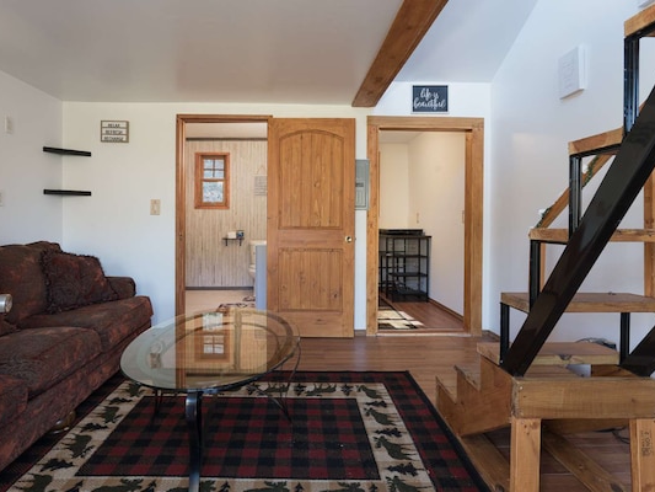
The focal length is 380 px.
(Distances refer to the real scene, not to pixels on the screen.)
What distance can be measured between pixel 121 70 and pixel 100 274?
1.60m

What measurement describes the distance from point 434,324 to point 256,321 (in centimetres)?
242

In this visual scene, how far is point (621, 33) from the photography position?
7.21 ft

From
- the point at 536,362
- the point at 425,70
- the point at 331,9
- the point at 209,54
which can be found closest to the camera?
the point at 536,362

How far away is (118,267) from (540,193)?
3.79 m

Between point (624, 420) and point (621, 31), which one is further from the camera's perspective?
point (621, 31)

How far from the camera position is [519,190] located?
3.26m

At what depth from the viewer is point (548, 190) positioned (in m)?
2.86

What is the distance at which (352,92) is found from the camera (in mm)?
3362

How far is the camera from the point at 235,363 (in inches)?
69.2

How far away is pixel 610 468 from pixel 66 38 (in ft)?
12.6

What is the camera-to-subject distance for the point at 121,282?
10.4 ft

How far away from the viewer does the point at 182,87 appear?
3309mm

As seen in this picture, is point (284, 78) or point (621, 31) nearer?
point (621, 31)

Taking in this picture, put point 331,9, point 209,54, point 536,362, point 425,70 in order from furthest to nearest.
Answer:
1. point 425,70
2. point 209,54
3. point 331,9
4. point 536,362

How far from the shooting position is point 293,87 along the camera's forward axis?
10.8 feet

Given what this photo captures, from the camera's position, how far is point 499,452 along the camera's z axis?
5.91 ft

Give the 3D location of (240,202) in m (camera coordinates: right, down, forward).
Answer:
(-1.46, -0.73, 6.40)

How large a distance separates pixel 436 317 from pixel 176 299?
9.55ft

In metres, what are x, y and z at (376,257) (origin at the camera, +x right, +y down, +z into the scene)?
(0.48, 0.11, 3.74)

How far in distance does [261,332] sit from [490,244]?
2.54 metres

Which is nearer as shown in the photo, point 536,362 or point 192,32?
point 536,362

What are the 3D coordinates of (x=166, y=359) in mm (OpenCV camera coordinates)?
(-745, 526, 1770)
